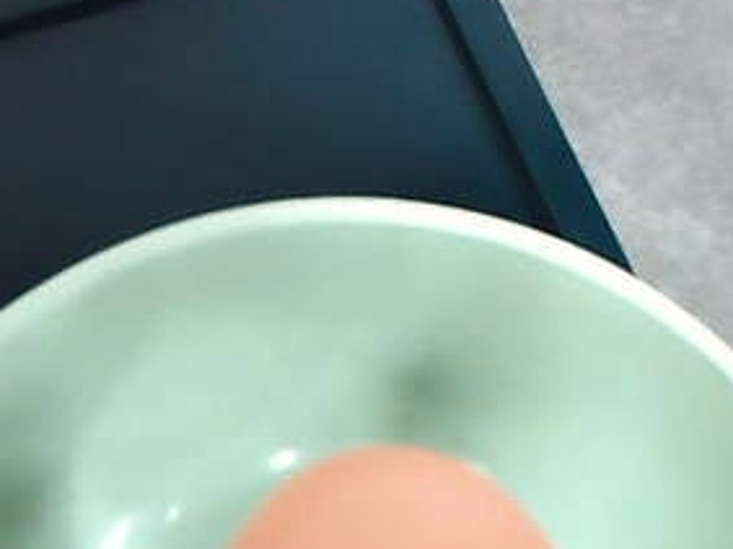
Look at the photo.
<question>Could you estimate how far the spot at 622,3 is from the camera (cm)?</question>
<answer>23.9 cm.</answer>
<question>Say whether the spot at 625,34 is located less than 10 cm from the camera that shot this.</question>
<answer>No.</answer>
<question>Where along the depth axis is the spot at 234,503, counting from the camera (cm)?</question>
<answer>18.1 cm.</answer>
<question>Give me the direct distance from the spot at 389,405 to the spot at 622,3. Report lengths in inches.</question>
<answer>4.3 in.</answer>
